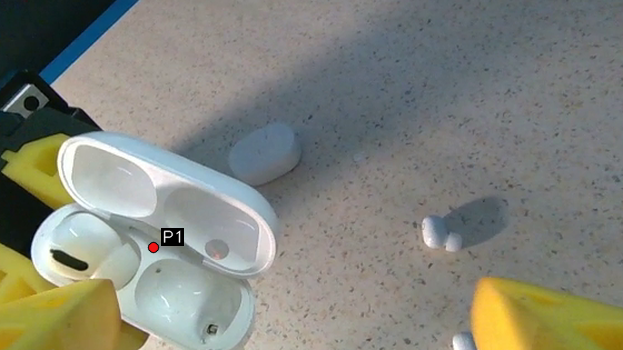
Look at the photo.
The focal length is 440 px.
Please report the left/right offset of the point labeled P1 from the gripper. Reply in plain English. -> I need to move sideways to line up with the point labeled P1, and the move is 3.5 centimetres to the left.
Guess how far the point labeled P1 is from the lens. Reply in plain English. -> By my estimate, the point labeled P1 is 10.9 centimetres from the camera.
